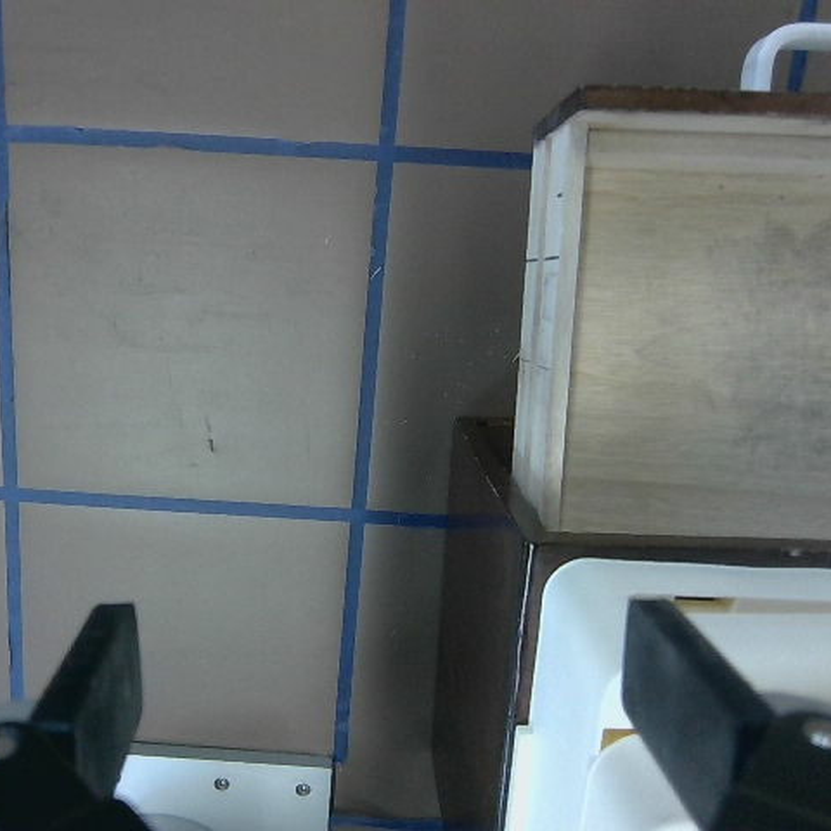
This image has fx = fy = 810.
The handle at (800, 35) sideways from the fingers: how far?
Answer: right: 18.4 cm
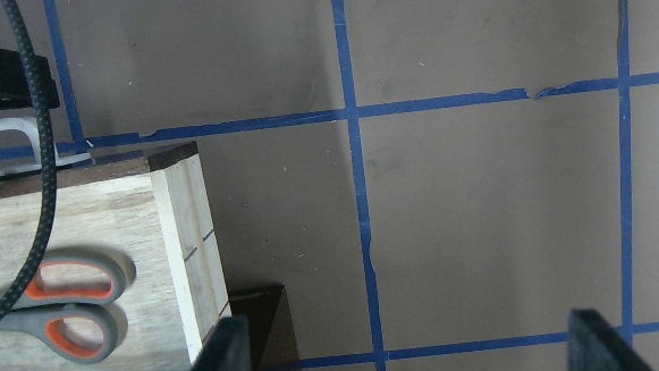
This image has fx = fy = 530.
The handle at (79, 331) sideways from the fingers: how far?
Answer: left: 21.2 cm
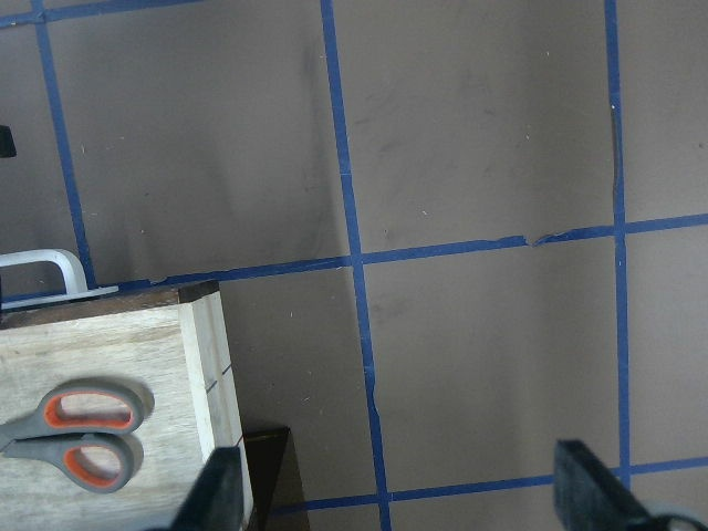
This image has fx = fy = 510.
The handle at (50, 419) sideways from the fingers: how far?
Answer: left: 22.7 cm
